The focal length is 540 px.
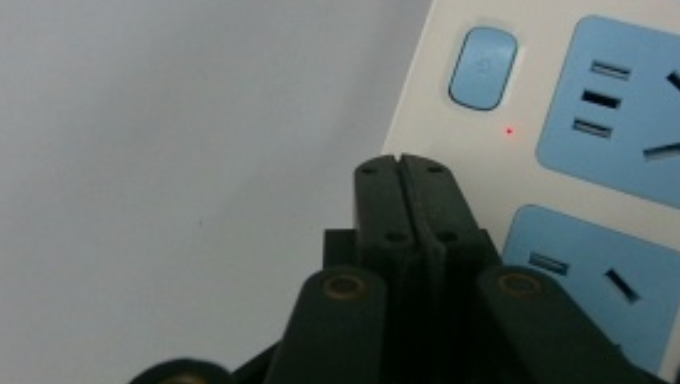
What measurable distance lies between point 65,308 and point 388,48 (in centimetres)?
12.9

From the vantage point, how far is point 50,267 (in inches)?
6.90

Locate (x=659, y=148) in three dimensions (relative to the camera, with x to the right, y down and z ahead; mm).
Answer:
(65, -9, 106)

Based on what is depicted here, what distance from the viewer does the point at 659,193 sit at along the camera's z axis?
0.105m

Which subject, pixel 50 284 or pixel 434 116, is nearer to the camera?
pixel 434 116

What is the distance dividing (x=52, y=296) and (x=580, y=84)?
16.5 centimetres

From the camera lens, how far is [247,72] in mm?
163

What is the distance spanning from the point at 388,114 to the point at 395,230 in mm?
76

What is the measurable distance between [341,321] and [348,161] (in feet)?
0.297

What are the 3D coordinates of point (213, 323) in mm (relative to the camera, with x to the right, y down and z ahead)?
(-37, 38, 160)

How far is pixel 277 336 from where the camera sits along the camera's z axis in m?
0.155

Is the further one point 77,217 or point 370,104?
point 77,217

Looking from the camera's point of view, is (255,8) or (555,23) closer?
(555,23)

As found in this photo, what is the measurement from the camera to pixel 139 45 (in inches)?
6.81

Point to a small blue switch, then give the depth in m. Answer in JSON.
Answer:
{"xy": [481, 67], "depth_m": 0.115}

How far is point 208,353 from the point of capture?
0.159 metres

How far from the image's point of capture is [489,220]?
0.113m

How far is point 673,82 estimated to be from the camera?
0.345ft
